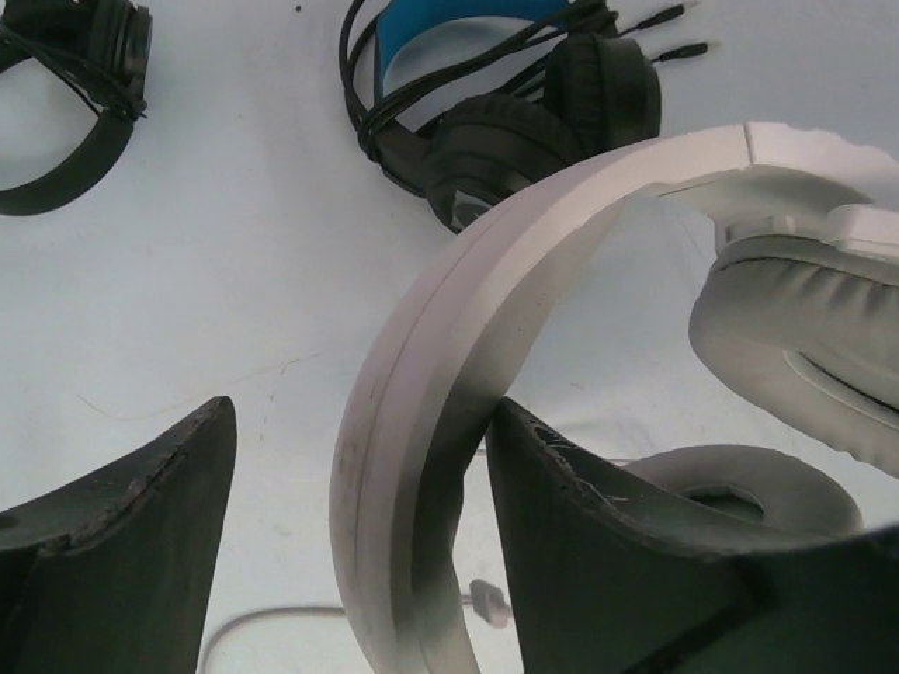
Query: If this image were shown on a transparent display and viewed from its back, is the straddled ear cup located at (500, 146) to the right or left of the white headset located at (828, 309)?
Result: Right
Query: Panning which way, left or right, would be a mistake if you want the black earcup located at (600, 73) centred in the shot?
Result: Left
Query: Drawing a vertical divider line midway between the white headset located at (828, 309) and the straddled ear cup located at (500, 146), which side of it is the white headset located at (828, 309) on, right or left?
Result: Right
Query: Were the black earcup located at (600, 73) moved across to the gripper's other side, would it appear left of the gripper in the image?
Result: Yes
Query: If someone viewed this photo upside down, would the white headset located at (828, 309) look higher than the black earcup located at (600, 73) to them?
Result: Yes
